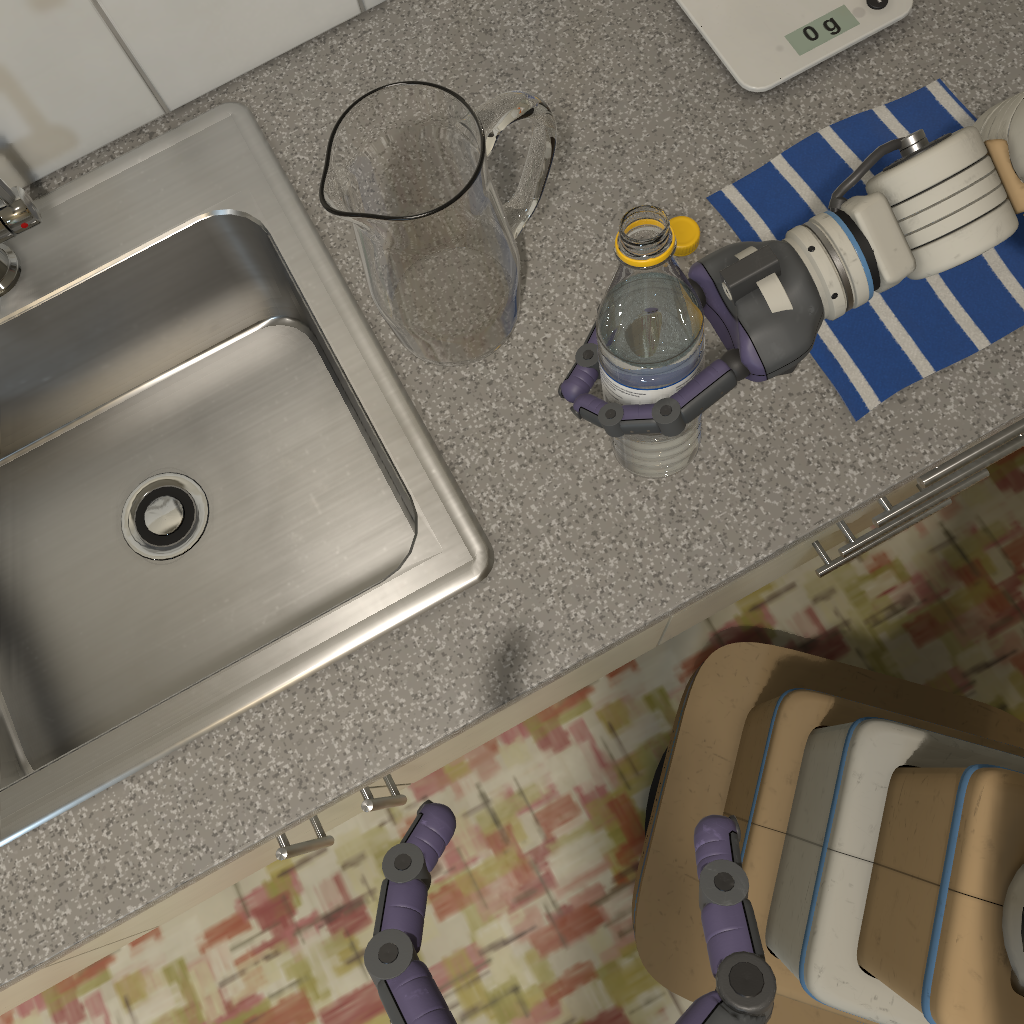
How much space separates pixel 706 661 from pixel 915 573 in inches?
17.99

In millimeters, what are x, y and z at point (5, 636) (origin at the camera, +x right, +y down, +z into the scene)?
(-499, 123, 933)

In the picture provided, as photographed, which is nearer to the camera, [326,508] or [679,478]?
[679,478]

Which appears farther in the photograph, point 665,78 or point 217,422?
point 217,422

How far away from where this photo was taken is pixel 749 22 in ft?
2.688

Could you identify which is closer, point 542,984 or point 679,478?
point 679,478

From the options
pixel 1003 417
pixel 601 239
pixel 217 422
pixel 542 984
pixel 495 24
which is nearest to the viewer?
pixel 1003 417

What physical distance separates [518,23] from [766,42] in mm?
222

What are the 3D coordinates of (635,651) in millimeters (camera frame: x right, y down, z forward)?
(175, 198, 1346)

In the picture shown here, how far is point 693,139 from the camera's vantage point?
815 mm

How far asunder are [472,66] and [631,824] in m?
1.157

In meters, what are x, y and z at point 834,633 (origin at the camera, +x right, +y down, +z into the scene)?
(0.539, 0.203, 1.584)

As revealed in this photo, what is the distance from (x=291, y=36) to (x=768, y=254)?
554 mm

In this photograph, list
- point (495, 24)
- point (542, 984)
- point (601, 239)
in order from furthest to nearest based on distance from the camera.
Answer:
point (542, 984) → point (495, 24) → point (601, 239)

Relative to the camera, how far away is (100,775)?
714 mm

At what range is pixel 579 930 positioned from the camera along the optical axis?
150.1 cm

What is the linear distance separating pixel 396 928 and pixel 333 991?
134.5 centimetres

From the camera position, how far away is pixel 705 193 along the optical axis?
0.800 m

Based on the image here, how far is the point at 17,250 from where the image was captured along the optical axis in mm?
844

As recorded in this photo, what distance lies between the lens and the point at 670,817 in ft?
4.414

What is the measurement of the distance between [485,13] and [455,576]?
0.525m

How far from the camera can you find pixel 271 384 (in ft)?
3.210

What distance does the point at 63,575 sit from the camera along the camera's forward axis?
0.944m
